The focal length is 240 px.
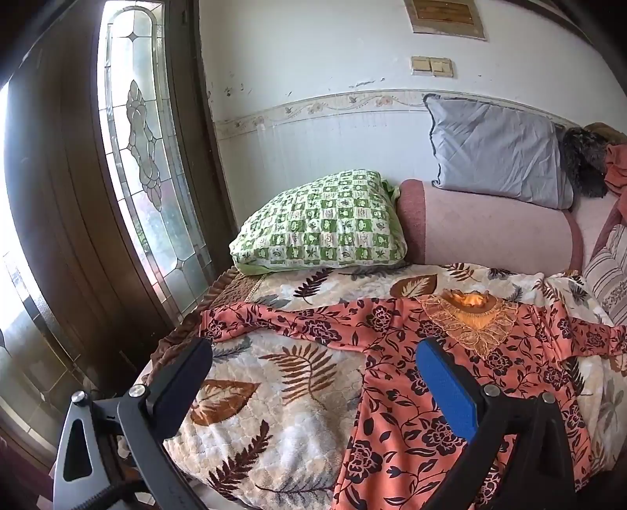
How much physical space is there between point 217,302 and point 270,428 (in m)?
0.404

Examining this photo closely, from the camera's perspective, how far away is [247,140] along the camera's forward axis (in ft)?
3.403

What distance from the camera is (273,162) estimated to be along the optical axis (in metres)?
1.059

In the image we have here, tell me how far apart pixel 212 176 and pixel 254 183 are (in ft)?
0.728

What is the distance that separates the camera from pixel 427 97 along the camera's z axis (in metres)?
0.646

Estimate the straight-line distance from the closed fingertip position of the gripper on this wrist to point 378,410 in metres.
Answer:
0.285

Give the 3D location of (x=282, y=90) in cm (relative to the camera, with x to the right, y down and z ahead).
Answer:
(-13.6, -81.0, 85.8)

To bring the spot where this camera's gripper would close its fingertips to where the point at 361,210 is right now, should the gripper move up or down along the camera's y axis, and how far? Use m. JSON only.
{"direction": "up", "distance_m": 0.201}

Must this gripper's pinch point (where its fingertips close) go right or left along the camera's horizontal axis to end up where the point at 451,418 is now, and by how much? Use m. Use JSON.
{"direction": "right", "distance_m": 0.054}

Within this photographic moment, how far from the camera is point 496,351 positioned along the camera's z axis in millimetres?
371

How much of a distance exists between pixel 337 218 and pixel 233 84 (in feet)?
3.113

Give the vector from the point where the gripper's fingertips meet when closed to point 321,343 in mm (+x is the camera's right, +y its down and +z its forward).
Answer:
(18, 118, 352)

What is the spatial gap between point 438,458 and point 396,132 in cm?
100.4

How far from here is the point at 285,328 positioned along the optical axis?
52.2cm

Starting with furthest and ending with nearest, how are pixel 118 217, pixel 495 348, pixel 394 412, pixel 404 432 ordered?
pixel 118 217, pixel 495 348, pixel 394 412, pixel 404 432

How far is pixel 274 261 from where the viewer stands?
0.677 metres

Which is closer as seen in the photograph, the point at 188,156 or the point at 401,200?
the point at 401,200

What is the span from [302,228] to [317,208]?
0.250 feet

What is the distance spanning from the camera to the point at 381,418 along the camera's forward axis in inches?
12.10

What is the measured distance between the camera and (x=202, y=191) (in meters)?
1.009

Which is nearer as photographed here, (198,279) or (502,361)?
(502,361)

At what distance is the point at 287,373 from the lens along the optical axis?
1.393 ft

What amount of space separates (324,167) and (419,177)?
409 mm

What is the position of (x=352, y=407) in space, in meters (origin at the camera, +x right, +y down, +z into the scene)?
(0.065, 0.227, 0.347)

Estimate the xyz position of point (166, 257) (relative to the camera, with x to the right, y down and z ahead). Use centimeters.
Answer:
(-61.5, -5.3, 87.9)

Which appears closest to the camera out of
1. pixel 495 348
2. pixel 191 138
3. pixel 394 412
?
pixel 394 412

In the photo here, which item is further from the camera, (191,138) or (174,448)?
(191,138)
